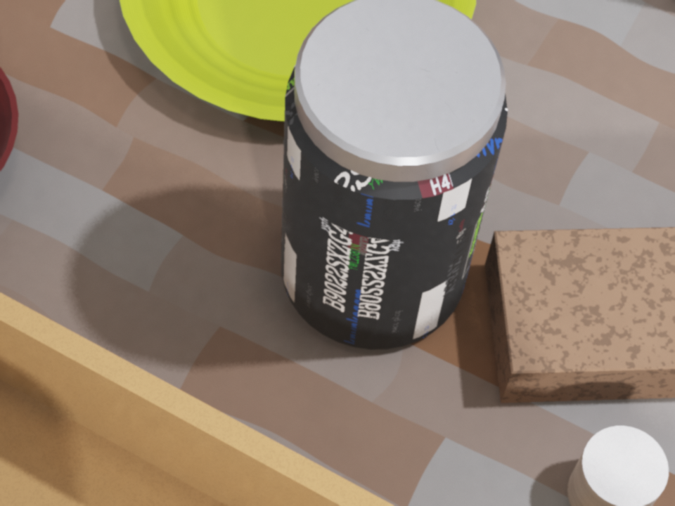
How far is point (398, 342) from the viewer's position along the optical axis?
24.98 inches

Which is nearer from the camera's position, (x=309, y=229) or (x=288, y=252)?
(x=309, y=229)

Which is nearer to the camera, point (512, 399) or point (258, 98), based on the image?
point (512, 399)

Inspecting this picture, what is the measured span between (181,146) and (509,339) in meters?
0.190

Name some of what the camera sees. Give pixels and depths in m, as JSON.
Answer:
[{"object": "cylinder", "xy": [619, 470], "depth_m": 0.586}]

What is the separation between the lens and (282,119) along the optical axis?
0.677 metres

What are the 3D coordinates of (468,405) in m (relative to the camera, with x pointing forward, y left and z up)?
(0.633, -0.058, -0.067)

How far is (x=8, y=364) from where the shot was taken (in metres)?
0.602

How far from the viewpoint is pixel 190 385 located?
63.2cm

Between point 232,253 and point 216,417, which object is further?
point 232,253

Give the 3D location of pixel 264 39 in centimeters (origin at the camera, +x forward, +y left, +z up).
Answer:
(72.1, 3.7, 10.7)

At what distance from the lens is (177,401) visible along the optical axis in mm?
547

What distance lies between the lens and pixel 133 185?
68.1cm

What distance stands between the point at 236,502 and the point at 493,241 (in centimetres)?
16.3

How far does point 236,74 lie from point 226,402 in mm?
170

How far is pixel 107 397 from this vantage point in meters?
0.568

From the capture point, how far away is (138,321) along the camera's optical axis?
646 mm

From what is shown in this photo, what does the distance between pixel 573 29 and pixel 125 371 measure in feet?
1.045
